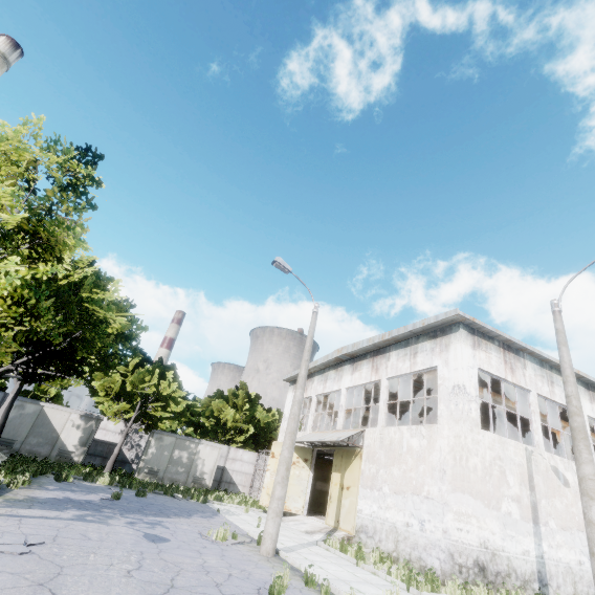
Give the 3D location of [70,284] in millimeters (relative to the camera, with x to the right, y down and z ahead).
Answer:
(-8432, -452, 12771)

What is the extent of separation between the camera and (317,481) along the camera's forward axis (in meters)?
28.1

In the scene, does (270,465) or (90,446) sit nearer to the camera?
(270,465)

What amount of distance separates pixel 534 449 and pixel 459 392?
458cm

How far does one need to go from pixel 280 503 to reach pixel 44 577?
6.80m

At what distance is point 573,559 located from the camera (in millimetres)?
13046

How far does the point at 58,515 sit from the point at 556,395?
69.2 ft

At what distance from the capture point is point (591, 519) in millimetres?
7972

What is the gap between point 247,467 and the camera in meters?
30.6

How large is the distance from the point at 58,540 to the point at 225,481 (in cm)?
2426

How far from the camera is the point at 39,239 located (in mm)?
9302

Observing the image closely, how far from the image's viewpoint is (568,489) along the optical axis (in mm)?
14376

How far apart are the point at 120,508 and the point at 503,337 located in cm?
1783

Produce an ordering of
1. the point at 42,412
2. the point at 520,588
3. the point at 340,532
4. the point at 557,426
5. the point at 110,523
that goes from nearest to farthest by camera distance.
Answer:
the point at 110,523, the point at 520,588, the point at 340,532, the point at 557,426, the point at 42,412

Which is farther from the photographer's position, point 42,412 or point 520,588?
point 42,412

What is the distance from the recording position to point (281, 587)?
22.4 feet

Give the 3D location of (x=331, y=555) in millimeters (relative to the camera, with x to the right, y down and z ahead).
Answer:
(1302, 9719, 12479)

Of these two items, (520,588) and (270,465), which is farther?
(270,465)

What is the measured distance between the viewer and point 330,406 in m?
31.1

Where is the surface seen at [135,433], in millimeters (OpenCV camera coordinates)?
(-13222, 11215, 27861)

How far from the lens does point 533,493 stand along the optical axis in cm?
1337

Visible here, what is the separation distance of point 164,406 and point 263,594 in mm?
19528

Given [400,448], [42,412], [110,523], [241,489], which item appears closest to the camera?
[110,523]
